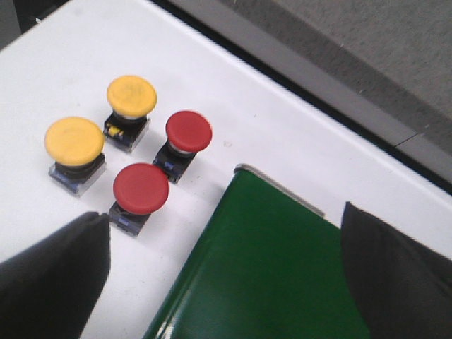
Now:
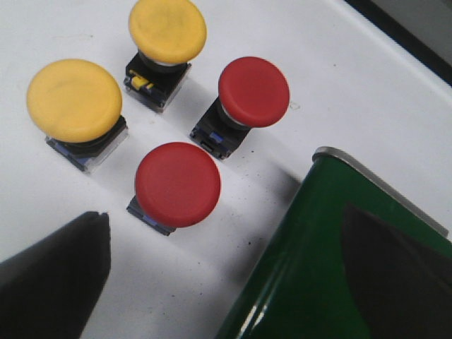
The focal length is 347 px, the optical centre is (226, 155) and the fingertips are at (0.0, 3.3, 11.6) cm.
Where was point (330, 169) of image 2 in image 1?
[243, 178]
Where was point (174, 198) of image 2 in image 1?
[139, 195]
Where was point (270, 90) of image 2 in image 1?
[199, 129]
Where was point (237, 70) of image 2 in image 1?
[177, 118]
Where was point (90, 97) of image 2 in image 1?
[84, 137]
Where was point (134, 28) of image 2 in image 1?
[110, 97]
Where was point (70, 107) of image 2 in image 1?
[72, 144]
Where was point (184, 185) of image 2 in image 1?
[145, 187]
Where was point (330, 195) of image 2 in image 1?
[242, 194]
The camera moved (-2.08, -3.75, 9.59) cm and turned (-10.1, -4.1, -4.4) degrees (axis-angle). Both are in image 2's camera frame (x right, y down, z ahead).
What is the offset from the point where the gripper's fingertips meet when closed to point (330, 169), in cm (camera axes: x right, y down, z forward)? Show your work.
In image 1: (243, 178)
Lens distortion: small
Without the rotation = (243, 178) rotated by (10.1, 4.1, 4.4) degrees = (269, 119)
Parallax in x = 269 - 330 = -61 px
Pixels from centre = 269 - 226 = 43 px
Depth = (focal length × move right - pixels from centre × move ahead) / parallax = (347 × (-2.08) - 43 × 9.59) / (-61) = (-721.76 - 412.37) / (-61) = -1134.13 / (-61) = 18.6 cm
Right of the camera = (x - centre x) × depth / focal length = (330 - 226) × 18.6 / 347 = 5.6 cm
Down from the camera = (y - centre y) × depth / focal length = (169 - 155) × 18.6 / 347 = 0.8 cm
From the fingertips = (right, down, depth) - fingertips = (5.6, 0.8, 18.6) - (0.0, 3.3, 11.6) = (5.6, -2.5, 7.0) cm
If I closed now, would that point be between the fingertips? no
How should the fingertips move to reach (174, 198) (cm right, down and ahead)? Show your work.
In image 1: (139, 195)
Lens distortion: small
Without the rotation = (139, 195) rotated by (10.1, 4.1, 4.4) degrees = (165, 128)
Parallax in y = 128 - 198 = -70 px
Pixels from centre = 128 - 155 = -27 px
Depth = (focal length × move down - pixels from centre × move ahead) / parallax = (347 × (-3.75) - (-27) × 9.59) / (-70) = (-1301.25 - (-258.93)) / (-70) = -1042.32 / (-70) = 14.9 cm
Right of the camera = (x - centre x) × depth / focal length = (174 - 226) × 14.9 / 347 = -2.2 cm
Down from the camera = (y - centre y) × depth / focal length = (198 - 155) × 14.9 / 347 = 1.8 cm
From the fingertips = (right, down, depth) - fingertips = (-2.2, 1.8, 14.9) - (0.0, 3.3, 11.6) = (-2.2, -1.5, 3.3) cm
If I closed now, would that point be between the fingertips? no
